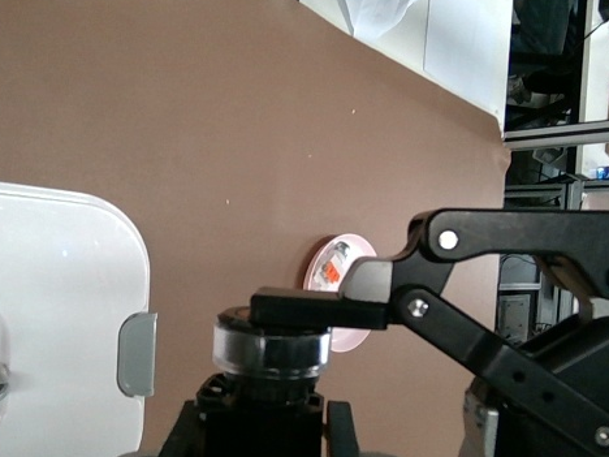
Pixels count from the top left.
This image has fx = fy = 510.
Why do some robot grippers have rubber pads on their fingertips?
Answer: Rubber adds friction, so objects are less likely to slip from the grip.
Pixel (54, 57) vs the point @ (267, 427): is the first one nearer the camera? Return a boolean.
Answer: false
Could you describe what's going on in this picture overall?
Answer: A black mechanical gripper reaches over a brown surface, partly covering a round pinkish dish with something white and orange in it. A white rounded object with a grey tab sits on the left. Metal framing and dark clutter are visible in the background on the right.
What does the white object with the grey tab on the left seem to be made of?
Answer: Smooth, glossy plastic
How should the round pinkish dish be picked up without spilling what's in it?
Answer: Hold it by the rim and keep it level as you lift.
